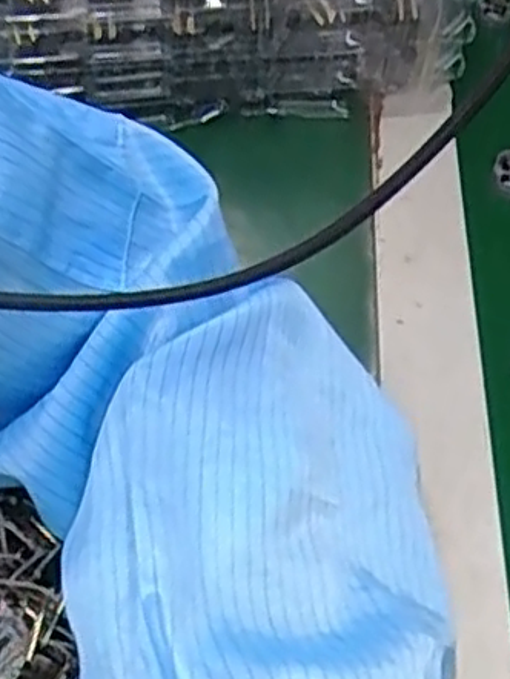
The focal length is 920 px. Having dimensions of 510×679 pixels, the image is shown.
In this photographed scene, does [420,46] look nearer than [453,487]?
No

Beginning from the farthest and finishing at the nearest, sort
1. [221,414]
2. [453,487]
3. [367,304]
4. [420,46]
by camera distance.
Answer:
[420,46] → [367,304] → [453,487] → [221,414]

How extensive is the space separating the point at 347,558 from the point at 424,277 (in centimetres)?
18.4

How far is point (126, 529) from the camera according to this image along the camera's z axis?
1.009 feet

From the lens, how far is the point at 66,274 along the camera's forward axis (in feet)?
1.109

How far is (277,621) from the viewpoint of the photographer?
0.307 m

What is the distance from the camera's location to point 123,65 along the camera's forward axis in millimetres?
510

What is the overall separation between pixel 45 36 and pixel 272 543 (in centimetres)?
30.9

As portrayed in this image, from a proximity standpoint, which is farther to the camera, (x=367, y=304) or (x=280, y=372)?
(x=367, y=304)

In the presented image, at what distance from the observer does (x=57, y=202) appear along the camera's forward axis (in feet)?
1.090

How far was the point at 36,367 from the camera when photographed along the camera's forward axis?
0.350 m

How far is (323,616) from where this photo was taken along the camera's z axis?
0.317 metres

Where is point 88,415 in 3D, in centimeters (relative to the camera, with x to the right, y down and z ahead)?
(-6.2, 2.8, 34.9)

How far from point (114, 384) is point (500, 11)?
43.2 centimetres

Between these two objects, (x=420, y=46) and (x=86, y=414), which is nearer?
(x=86, y=414)

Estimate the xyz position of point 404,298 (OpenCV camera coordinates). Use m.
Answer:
(0.076, -0.021, 0.468)

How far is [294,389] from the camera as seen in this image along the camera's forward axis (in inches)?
14.42

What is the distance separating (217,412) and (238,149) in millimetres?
246

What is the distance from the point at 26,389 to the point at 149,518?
8.3cm

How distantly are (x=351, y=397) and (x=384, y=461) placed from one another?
2.9 cm

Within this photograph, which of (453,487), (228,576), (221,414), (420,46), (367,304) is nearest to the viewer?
(228,576)

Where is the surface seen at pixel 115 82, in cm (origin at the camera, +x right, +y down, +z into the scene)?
(-8.0, -14.8, 51.9)

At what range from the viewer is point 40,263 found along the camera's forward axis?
1.072 ft
